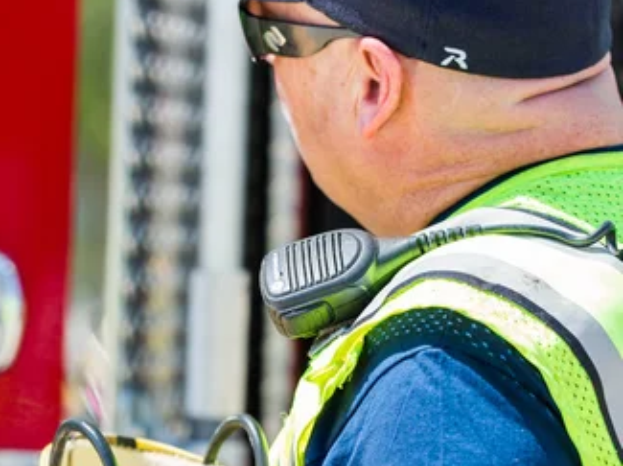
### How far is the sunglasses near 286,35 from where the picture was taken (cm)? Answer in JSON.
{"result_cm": 164.8}

